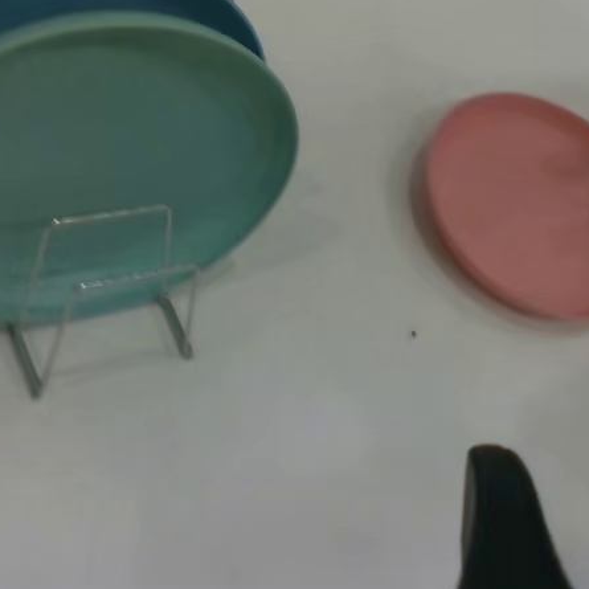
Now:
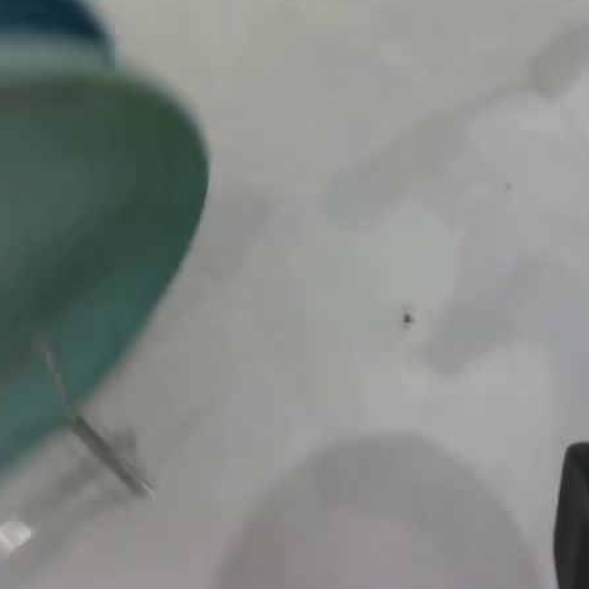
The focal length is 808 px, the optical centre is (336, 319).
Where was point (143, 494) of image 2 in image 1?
[188, 360]
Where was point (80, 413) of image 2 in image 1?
[168, 297]
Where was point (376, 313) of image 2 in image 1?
[393, 318]
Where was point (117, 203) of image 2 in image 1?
[240, 149]
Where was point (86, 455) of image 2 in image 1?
[163, 324]
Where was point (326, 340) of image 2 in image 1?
[349, 321]
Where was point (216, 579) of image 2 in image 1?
[213, 430]
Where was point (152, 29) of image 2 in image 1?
[312, 95]
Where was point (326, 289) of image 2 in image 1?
[363, 289]
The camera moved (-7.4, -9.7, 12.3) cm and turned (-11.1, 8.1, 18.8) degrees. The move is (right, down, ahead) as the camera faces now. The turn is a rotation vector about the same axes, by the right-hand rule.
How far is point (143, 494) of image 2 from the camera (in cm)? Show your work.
Same point in image 1: (188, 360)
Lens distortion: small
Without the rotation = (188, 360) rotated by (11.1, -8.1, -18.8) degrees = (63, 271)
Shift in y = 271 - 494 = -223 px
Pixels from centre = 271 - 319 = -48 px
Depth = (focal length · move down - pixels from centre · move ahead) / shift = (808 · (-9.7) - (-48) · 12.3) / (-223) = (-7837.6 - (-590.4)) / (-223) = -7247.2 / (-223) = 32.5 cm
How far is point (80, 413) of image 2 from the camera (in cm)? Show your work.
Same point in image 1: (168, 297)
Lens distortion: small
Without the rotation = (168, 297) rotated by (11.1, -8.1, -18.8) degrees = (18, 215)
Shift in y = 215 - 413 = -198 px
Pixels from centre = 215 - 319 = -104 px
Depth = (focal length · move down - pixels from centre · move ahead) / shift = (808 · (-9.7) - (-104) · 12.3) / (-198) = (-7837.6 - (-1279.2)) / (-198) = -6558.4 / (-198) = 33.1 cm
